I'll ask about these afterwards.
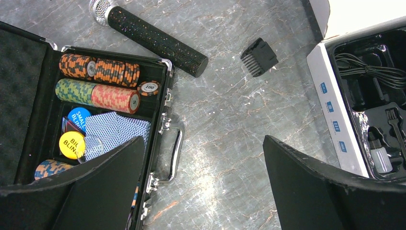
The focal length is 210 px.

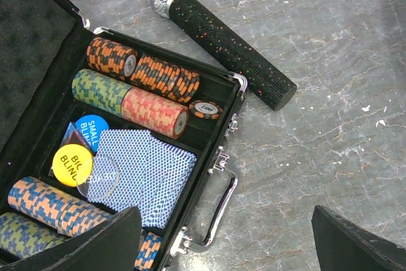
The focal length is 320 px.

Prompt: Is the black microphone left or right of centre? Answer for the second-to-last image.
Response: Left.

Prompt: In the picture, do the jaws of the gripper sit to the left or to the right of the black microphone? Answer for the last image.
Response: Left.

